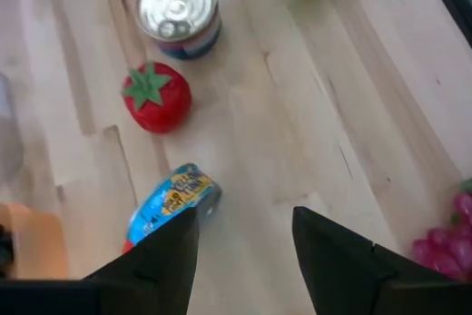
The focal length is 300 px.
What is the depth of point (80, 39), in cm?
35.7
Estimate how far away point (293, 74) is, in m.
0.30
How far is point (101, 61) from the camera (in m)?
0.35
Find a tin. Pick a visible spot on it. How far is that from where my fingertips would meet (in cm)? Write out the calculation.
Where the fingertips would meet: at (247, 217), depth ≈ 11.0 cm
Tin: at (180, 23), depth ≈ 29.1 cm
Forward = object depth − fingertip depth = 29.1 − 11.0 = 18.1 cm
Right of the fingertips ≈ -5.0 cm
Down from the fingertips ≈ -16.1 cm
Straight-line distance = √(forward² + right² + down²) = √(18.1² + (-5.0)² + (-16.1)²) = 24.7 cm
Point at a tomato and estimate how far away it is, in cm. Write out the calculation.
Pixel: (156, 87)
Opposite edges: (142, 66), (173, 128)
Span in the image = √((173 − 142)² + (128 − 66)²) = 69 px
True span ≈ 6.3 cm
Depth = focal length × true span ÷ span in the image = 300 × 6.3 ÷ 69 = 27.4 cm
